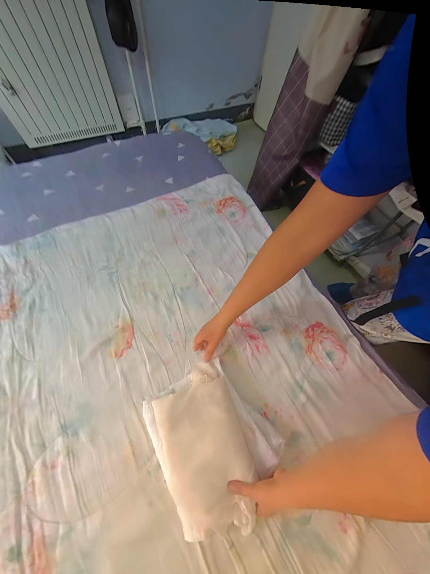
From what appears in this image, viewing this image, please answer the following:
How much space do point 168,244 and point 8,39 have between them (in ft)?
4.839

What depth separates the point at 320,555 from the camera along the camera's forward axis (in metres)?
0.402

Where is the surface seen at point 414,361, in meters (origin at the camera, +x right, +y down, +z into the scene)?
(1.246, 0.463, 1.218)

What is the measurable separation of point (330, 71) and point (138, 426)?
153.3cm

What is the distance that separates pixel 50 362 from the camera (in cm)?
51.8

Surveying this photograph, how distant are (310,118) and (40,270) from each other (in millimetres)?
1398

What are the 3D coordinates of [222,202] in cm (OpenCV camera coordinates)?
(3.2, -35.8, 82.9)

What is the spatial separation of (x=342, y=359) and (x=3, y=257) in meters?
1.124

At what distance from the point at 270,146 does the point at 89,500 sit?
68.63 inches

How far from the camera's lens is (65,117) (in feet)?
4.455

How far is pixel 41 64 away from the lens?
110.2 cm

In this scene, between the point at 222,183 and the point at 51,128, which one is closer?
the point at 222,183

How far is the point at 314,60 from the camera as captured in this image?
867 millimetres

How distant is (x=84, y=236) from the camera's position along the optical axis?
0.688 metres

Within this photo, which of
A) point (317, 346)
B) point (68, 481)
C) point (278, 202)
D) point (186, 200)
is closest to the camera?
point (68, 481)

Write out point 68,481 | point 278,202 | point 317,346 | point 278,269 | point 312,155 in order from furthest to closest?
1. point 278,202
2. point 312,155
3. point 317,346
4. point 68,481
5. point 278,269

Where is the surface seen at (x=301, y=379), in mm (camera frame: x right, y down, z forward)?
(235, 253, 533)

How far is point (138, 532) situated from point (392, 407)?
26.15 inches

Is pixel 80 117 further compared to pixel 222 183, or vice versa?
pixel 80 117

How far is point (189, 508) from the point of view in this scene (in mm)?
369

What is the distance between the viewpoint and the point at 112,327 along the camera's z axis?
0.564m

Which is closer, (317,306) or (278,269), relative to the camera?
(278,269)

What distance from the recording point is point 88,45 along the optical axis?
94.8 cm
